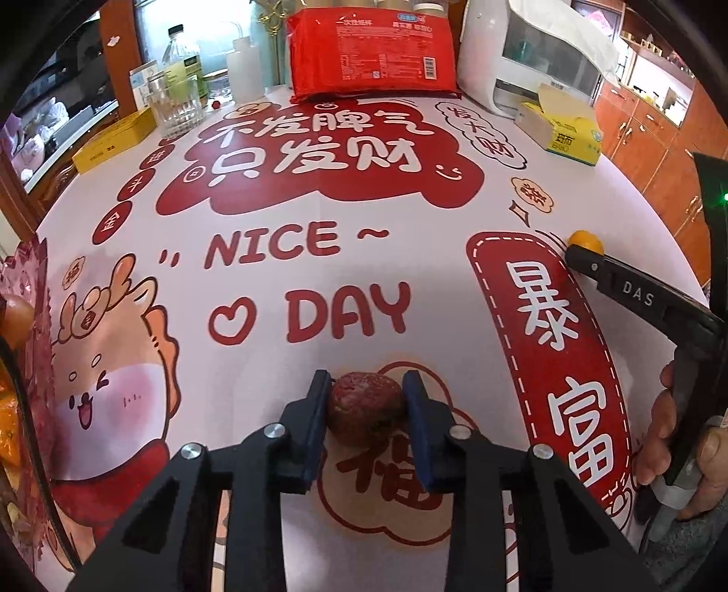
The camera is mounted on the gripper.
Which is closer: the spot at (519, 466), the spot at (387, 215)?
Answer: the spot at (519, 466)
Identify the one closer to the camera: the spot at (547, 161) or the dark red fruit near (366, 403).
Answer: the dark red fruit near (366, 403)
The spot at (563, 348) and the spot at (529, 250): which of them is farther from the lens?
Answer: the spot at (529, 250)
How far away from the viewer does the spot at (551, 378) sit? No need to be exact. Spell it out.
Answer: one hundred thirty-four millimetres
